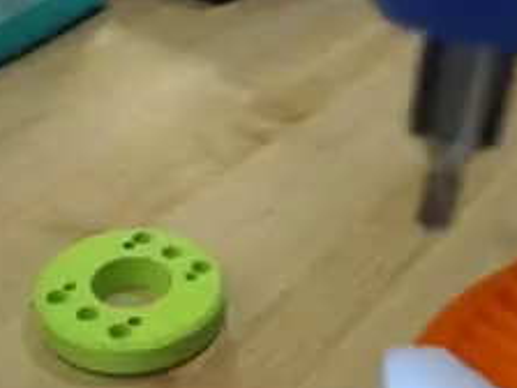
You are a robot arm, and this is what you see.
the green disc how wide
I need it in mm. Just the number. 87
